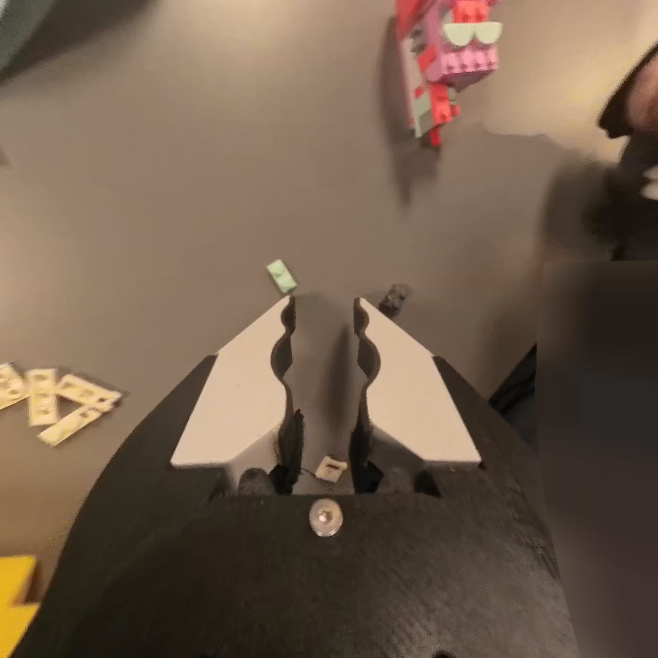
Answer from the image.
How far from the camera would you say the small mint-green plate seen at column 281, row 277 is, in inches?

5.8

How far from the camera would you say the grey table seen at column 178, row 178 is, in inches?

4.9

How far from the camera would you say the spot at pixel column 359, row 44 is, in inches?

5.6

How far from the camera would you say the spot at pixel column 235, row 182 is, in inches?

5.3

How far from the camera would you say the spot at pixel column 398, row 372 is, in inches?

3.5

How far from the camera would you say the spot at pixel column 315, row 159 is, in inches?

5.7

